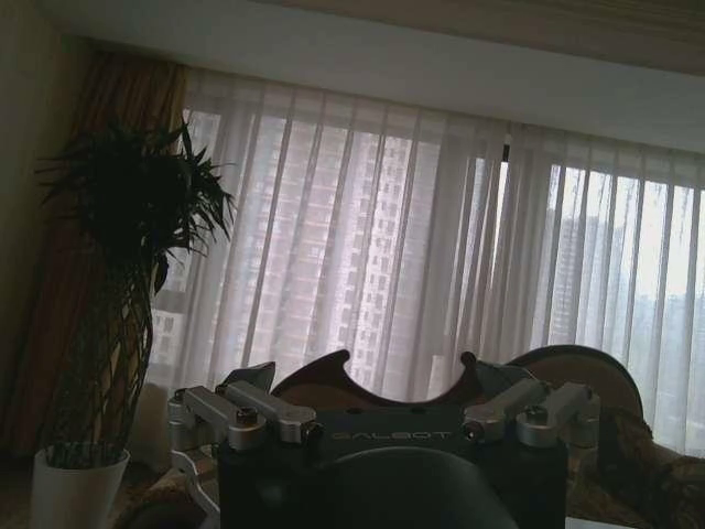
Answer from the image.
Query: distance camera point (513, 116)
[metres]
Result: 2.32 m
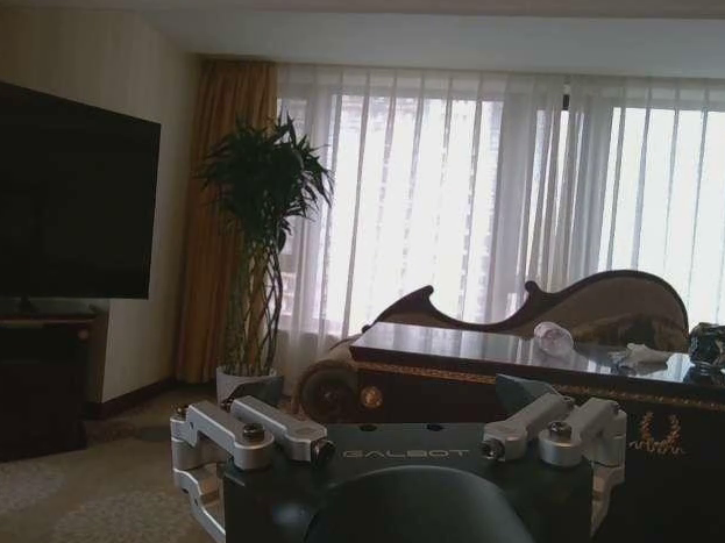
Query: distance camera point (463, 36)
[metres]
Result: 2.38 m
